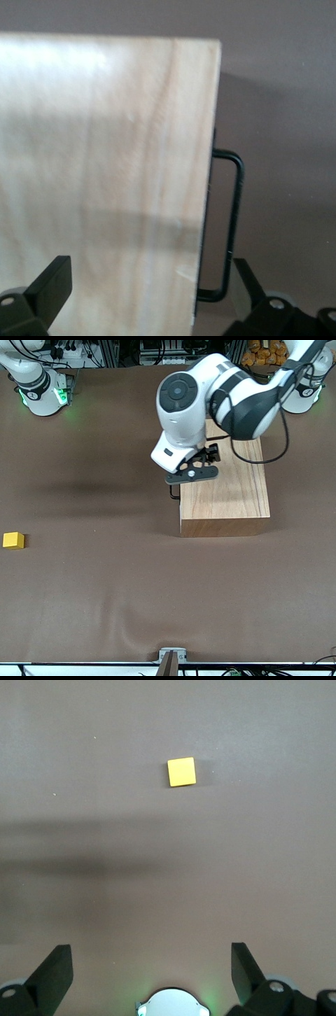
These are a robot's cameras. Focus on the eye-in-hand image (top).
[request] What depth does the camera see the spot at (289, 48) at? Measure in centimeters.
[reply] 36.4 cm
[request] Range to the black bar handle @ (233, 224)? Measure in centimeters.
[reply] 26.6 cm
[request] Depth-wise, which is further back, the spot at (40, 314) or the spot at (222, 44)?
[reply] the spot at (222, 44)
